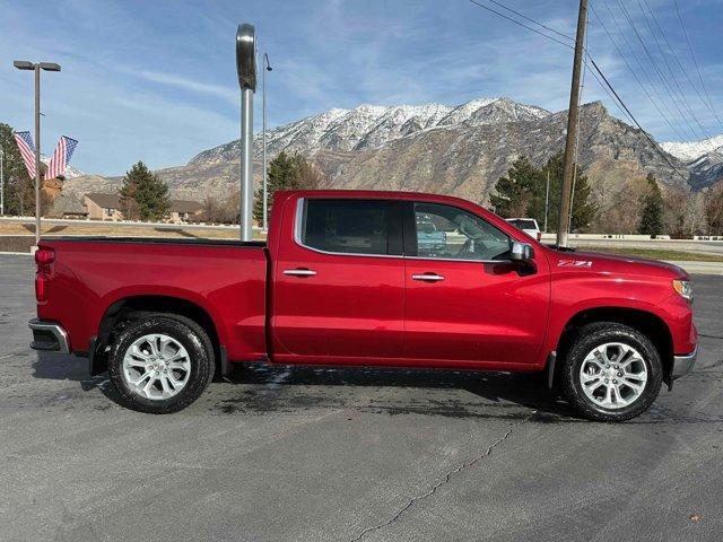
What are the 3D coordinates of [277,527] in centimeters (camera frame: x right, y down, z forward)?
(-45, 136, 305)

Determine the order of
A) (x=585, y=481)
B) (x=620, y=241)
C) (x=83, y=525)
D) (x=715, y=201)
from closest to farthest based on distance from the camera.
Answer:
(x=83, y=525) < (x=585, y=481) < (x=620, y=241) < (x=715, y=201)

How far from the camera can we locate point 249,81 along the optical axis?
1068cm

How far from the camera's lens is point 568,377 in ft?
15.4

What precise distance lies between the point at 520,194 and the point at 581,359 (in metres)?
62.4

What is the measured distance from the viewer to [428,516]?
3.19 m

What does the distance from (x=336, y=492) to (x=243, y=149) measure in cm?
895

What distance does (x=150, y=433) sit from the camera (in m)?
4.35

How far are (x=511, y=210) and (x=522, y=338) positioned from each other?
205ft

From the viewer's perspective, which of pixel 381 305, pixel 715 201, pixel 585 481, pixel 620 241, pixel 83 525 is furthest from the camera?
pixel 715 201

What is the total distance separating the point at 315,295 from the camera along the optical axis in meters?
4.61

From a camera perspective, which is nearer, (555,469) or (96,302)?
(555,469)

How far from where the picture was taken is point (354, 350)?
471 centimetres

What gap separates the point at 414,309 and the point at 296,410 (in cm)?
134

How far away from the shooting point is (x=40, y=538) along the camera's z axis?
2900mm

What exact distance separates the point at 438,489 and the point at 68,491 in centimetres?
221

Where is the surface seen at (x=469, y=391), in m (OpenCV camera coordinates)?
(1.04, 1.16, 5.54)

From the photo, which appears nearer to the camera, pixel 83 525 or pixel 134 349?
pixel 83 525

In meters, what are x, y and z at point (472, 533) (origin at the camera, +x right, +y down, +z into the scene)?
(0.59, 1.38, 3.02)

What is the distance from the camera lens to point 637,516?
3.22m

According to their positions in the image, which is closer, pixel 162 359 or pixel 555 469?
pixel 555 469

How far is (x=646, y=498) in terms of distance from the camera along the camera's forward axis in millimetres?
3436

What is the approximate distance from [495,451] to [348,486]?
46.9 inches
